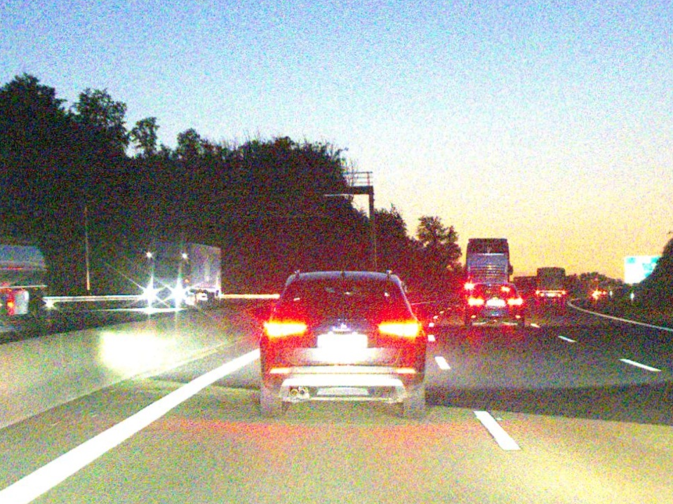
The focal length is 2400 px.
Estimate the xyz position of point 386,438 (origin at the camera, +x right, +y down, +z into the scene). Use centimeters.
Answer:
(48, 177, 2301)

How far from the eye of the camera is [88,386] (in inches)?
1139

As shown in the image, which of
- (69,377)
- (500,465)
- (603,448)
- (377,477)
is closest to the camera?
(377,477)

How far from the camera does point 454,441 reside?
22408 millimetres

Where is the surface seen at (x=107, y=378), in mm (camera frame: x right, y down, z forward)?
(-2964, 1630, 31122)

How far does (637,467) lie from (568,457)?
3.54 feet

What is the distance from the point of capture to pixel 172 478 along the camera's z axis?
18152mm

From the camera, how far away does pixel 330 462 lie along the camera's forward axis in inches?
778

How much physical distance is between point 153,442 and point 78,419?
344cm

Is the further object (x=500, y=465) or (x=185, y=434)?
(x=185, y=434)

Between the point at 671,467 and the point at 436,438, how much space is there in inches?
149

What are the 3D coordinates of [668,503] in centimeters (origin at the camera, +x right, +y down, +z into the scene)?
(228, 172, 1651)

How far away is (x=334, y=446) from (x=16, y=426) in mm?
3237

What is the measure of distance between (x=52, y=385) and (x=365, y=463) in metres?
7.53

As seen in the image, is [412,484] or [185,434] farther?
[185,434]

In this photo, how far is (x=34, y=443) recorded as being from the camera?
21.4m

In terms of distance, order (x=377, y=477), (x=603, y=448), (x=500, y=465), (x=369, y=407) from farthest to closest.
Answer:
(x=369, y=407) > (x=603, y=448) > (x=500, y=465) > (x=377, y=477)

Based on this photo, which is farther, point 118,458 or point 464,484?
point 118,458

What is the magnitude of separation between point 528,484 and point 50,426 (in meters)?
7.19

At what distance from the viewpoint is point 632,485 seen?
1808cm

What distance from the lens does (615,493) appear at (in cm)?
1724

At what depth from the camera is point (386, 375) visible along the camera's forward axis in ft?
75.6

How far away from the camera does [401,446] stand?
21968 mm
